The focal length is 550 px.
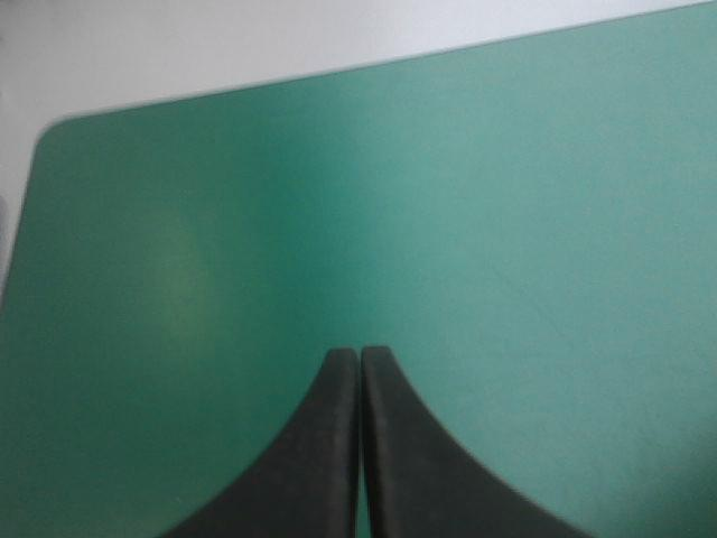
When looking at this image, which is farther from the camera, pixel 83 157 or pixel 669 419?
pixel 83 157

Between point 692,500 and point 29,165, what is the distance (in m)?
0.56

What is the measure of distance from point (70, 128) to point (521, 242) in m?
0.40

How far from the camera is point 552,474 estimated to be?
0.34 meters

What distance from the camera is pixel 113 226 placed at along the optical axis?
0.45m

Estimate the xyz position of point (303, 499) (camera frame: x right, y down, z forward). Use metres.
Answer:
(-0.006, 0.030, 0.066)

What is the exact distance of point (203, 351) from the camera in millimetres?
393

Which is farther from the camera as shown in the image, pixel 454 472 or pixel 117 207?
pixel 117 207

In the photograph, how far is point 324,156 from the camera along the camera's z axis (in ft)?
1.51

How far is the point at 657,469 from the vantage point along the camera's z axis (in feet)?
1.09

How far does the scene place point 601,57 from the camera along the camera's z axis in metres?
0.48

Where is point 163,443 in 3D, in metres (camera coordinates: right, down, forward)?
(-0.126, 0.133, 0.368)

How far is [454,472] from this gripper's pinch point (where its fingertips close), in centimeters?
5.0

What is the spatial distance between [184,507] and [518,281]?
0.27 meters

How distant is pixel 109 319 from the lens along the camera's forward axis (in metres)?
0.41

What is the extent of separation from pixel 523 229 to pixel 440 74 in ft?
0.54

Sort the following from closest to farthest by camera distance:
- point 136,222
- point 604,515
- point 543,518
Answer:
point 543,518 → point 604,515 → point 136,222

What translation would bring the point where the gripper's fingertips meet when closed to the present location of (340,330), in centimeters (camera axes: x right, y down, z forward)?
(-1.2, 3.1, 27.1)

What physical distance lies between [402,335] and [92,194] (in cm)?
28.4

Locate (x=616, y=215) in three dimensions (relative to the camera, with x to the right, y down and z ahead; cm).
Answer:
(19.4, -1.9, 41.3)

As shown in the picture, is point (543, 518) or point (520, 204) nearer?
point (543, 518)

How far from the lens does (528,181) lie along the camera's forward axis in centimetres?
43.4

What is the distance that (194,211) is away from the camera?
44.7 centimetres

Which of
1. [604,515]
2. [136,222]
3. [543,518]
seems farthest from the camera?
[136,222]

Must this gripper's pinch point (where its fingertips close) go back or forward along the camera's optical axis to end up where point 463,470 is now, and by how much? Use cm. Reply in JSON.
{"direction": "back", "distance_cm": 4.8}

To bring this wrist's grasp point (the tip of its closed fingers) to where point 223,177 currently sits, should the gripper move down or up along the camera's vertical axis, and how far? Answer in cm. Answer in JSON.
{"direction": "up", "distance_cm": 8.4}

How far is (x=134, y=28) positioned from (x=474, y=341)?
1.500ft
